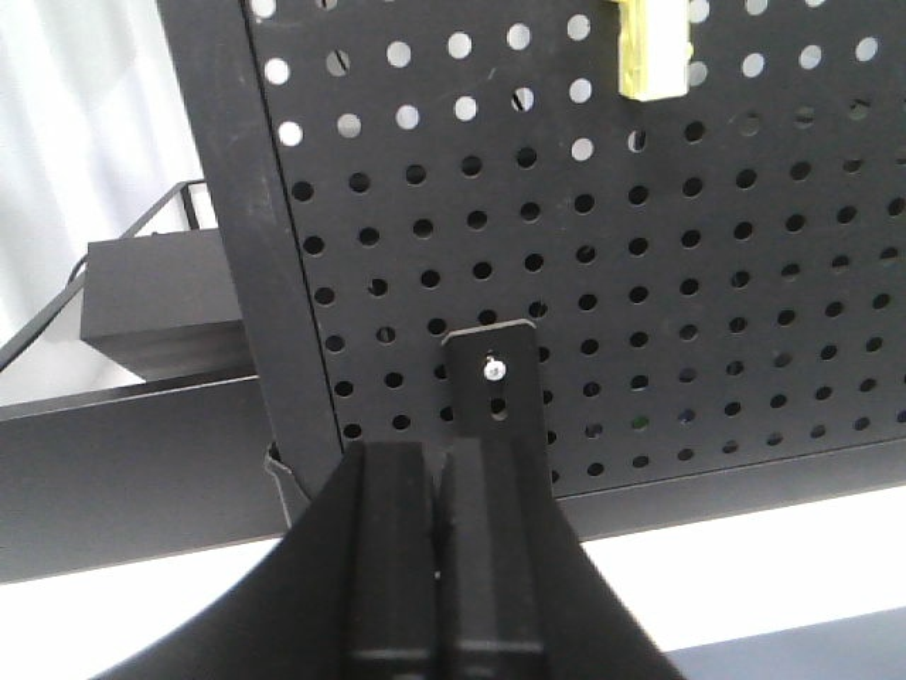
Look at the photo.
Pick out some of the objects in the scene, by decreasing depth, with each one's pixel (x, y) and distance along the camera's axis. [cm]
- black rectangular box: [160, 306], 27.0 cm
- black perforated metal panel: [712, 278], 21.9 cm
- yellow plastic part: [654, 46], 17.5 cm
- black metal bracket: [382, 575], 7.8 cm

